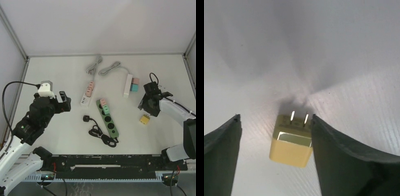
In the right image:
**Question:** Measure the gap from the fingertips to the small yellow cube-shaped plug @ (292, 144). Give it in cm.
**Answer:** about 3.7 cm

